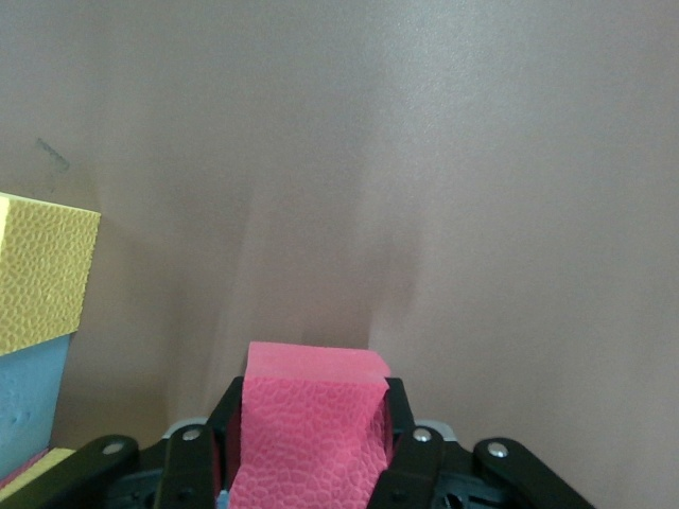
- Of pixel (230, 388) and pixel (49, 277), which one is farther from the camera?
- Pixel (49, 277).
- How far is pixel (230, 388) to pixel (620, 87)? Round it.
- Roughly 9 inches.
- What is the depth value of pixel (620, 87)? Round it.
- Roughly 8 inches.
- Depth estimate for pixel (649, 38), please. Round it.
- Roughly 8 inches.
